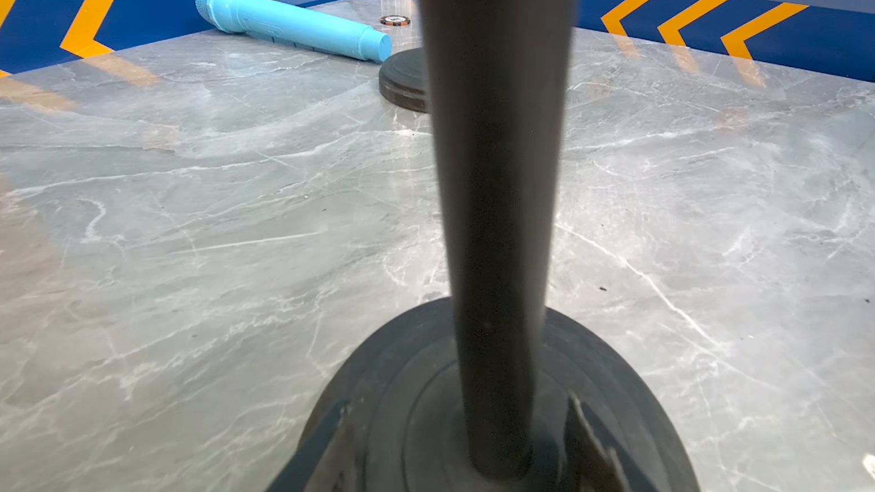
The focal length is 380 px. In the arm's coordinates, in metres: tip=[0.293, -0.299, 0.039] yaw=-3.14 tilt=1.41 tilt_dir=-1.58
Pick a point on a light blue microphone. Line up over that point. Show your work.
Light blue microphone: pixel (290, 22)
Where the gripper would land: (457, 474)
Gap right in the picture ≈ -0.176 m
Gap up in the picture ≈ 0.371 m
Picture right, in the arm's axes = (cos(yaw), sin(yaw)) = (cos(-3.14), sin(-3.14)) = (-1.000, -0.002)
Picture up, in the arm's axes = (-sin(yaw), cos(yaw)) = (0.002, -1.000)
Move = gap right × picture right + gap up × picture up = -0.176 × (-1.000, -0.002) + 0.371 × (0.002, -1.000) = (0.177, -0.371) m
Target = tip + move = (0.293, -0.299) + (0.177, -0.371) = (0.470, -0.670) m
Distance to move = √(0.177² + (-0.371)²) = 0.411 m
Lined up already (within 0.02 m)? 0.411 ≥ 0.02, so no
